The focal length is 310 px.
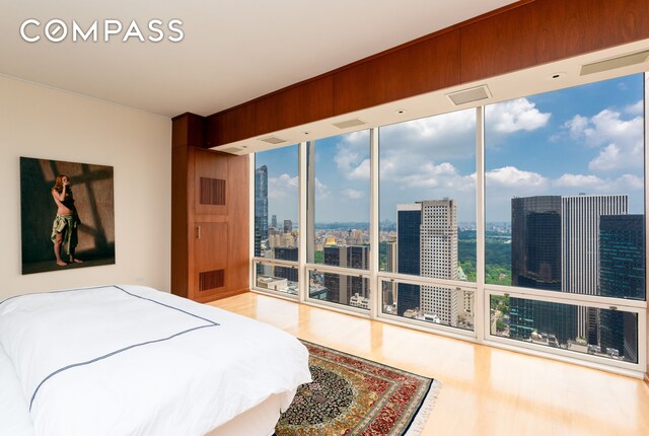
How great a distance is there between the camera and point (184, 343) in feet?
5.21

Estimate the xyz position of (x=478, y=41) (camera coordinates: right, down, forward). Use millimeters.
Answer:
(1254, -1444, 2504)

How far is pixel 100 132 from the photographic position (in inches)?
164

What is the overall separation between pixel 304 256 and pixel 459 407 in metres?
3.21

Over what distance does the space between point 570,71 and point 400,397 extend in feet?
9.18

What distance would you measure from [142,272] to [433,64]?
15.4 ft

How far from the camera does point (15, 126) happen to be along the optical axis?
3.50 metres

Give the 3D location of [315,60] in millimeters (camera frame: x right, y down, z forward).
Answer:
(-88, -1619, 3150)

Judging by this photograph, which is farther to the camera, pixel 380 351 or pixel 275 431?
pixel 380 351

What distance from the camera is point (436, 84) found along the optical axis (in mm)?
2695

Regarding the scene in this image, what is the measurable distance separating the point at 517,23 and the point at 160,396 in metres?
3.25

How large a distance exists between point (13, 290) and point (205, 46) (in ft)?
11.5

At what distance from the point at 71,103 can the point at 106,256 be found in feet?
6.59

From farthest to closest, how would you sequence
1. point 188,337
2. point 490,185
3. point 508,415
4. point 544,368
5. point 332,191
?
point 332,191, point 490,185, point 544,368, point 508,415, point 188,337

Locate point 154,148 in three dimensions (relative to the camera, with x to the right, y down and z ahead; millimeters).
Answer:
(-2623, -1073, 4738)

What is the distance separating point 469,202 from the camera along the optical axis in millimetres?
3492

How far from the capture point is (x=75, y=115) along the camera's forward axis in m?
3.94

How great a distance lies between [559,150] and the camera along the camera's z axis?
3002 millimetres

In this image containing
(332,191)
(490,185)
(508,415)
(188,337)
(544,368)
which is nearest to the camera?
(188,337)

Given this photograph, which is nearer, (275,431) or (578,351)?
(275,431)

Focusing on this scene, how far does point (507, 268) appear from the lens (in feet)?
10.6

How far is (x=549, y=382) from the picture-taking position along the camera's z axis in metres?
2.50
